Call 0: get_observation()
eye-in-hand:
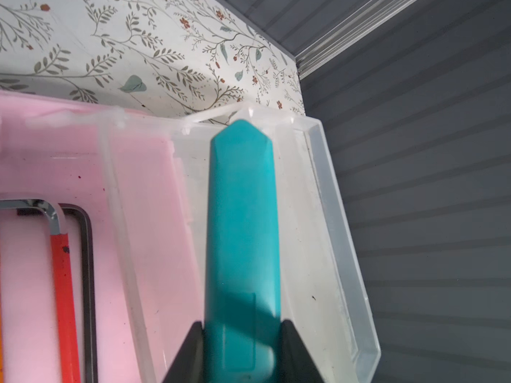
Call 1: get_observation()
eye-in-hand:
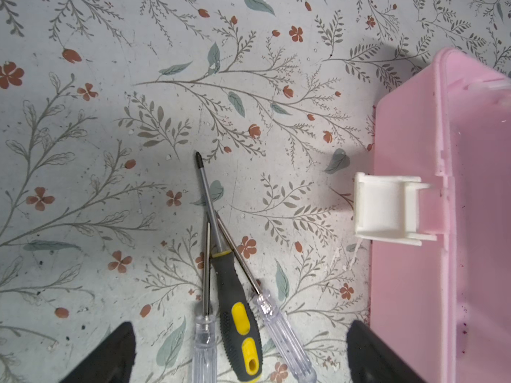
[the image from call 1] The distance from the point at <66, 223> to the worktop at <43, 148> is 2.0 inches.
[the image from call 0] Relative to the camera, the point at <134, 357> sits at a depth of 7.8 inches.
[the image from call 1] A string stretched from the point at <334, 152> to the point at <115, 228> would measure 7.9 inches.
